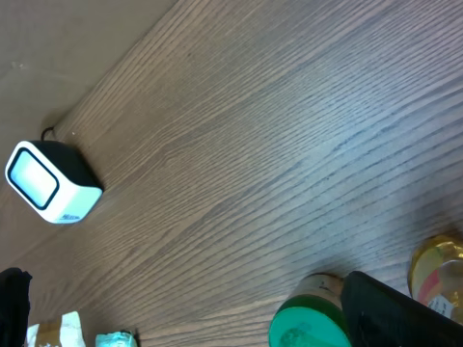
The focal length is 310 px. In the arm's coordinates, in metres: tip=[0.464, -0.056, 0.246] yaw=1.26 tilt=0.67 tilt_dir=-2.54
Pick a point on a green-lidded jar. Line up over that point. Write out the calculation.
Green-lidded jar: pixel (308, 324)
Going straight down, the gripper lands at: (328, 199)
Error right in the image ≈ -0.001 m
Error up in the image ≈ -0.089 m
Image right, in the arm's axes = (cos(yaw), sin(yaw)) = (cos(1.26), sin(1.26)) = (0.306, 0.952)
Image up, in the arm's axes = (-sin(yaw), cos(yaw)) = (-0.952, 0.306)
Move = error right * image right + error up * image up = -0.001 * (0.306, 0.952) + (-0.089) * (-0.952, 0.306) = (0.084, -0.028) m
Target = tip + move = (0.464, -0.056) + (0.084, -0.028) = (0.548, -0.084) m
Length of the move = sqrt(0.084^2 + (-0.028)^2) = 0.089 m
Already lined up (within 0.02 m)? 0.089 >= 0.02, so no
